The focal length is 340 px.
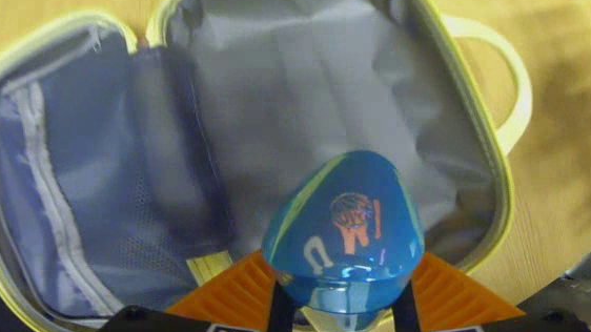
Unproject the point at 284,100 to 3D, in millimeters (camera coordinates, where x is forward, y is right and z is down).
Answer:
(279, -10, -62)

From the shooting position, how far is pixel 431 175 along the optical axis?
266 mm

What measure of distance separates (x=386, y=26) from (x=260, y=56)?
121 millimetres

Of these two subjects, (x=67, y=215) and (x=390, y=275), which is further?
(x=67, y=215)

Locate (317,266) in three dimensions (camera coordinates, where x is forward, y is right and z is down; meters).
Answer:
(0.095, 0.005, 0.034)

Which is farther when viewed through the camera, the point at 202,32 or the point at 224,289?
the point at 202,32

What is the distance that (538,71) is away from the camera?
1.018 ft

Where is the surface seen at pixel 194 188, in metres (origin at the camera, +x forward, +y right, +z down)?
(0.233, -0.072, 0.020)

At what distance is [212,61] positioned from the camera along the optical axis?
28.3cm

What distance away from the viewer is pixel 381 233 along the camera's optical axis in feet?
0.32

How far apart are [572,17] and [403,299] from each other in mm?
512

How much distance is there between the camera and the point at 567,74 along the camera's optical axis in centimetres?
31.3

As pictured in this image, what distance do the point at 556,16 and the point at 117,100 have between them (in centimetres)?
54.4

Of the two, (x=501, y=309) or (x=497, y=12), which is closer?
(x=501, y=309)

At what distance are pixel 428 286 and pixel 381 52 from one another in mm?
241

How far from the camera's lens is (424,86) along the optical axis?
262mm

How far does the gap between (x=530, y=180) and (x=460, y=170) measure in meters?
0.13

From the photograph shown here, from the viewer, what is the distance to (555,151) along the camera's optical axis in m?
0.30

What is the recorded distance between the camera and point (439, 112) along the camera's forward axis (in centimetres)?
25.7

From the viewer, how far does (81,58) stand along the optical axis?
248 mm

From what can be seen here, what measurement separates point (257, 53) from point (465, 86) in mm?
186
